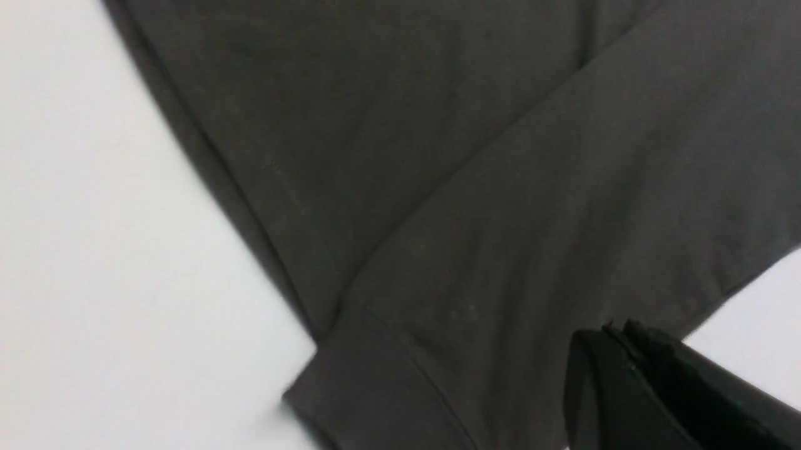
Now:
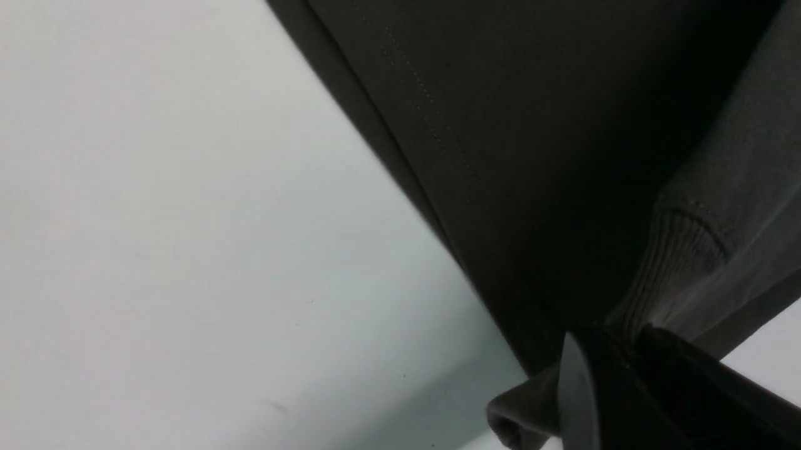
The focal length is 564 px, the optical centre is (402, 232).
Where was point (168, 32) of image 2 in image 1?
[73, 167]
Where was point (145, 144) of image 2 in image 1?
[35, 257]
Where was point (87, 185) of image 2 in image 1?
out of view
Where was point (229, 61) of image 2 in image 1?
[124, 191]
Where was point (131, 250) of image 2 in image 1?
[3, 355]
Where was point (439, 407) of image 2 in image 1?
out of view
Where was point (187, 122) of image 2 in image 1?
[78, 240]
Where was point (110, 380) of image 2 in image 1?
out of view
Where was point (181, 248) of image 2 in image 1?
[51, 353]
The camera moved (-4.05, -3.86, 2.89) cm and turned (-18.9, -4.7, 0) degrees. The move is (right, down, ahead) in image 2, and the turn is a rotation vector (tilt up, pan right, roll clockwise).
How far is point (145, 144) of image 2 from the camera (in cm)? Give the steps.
Match in image 1: (35, 257)
Lens distortion: small
With the camera's turn undone = (35, 257) rotated by (18.9, 4.7, 0) degrees = (85, 70)
Disparity in y = 70 − 144 = -74 px
Pixels from centre = 70 − 232 = -162 px
Depth = (focal length × move down − pixels from centre × move ahead) ÷ disparity = (564 × (-3.86) − (-162) × 2.89) ÷ (-74) = (-2177.04 − (-468.18)) ÷ (-74) = -1708.86 ÷ (-74) = 23.1 cm
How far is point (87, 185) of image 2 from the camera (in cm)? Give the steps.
Match in image 1: out of view, so can't triangulate
Depth ≈ 23.2 cm
